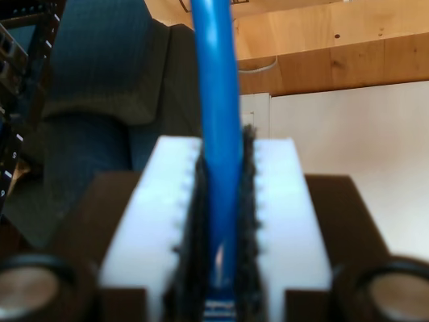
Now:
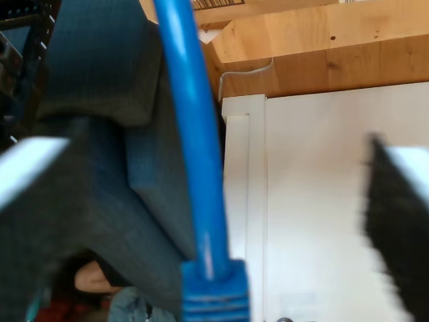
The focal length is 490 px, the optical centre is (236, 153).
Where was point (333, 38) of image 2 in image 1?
[337, 36]
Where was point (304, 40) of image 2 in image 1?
[308, 38]
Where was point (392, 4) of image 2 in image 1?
[396, 2]
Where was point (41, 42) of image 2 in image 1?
[46, 41]
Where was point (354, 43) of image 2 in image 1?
[358, 41]
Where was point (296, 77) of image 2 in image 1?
[300, 76]
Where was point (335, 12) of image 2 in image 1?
[340, 10]
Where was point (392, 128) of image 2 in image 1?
[396, 127]
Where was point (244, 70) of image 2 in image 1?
[248, 69]
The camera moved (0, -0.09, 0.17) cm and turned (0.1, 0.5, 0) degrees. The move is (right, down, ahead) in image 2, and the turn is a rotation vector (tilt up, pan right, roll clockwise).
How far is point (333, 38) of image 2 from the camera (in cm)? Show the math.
In image 1: (337, 36)
Lens distortion: small
Corrected for the turn = (337, 36) rotated by (-0.1, -0.5, 0) degrees = (333, 37)
Disparity in y = 37 - 38 = -1 px, too small to triangulate
Depth ≈ 76.5 cm
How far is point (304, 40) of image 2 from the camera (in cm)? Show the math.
In image 1: (308, 38)
Lens distortion: small
Corrected for the turn = (308, 38) rotated by (-0.1, -0.5, 0) degrees = (304, 39)
Disparity in y = 39 - 40 = -1 px, too small to triangulate
Depth ≈ 76.3 cm
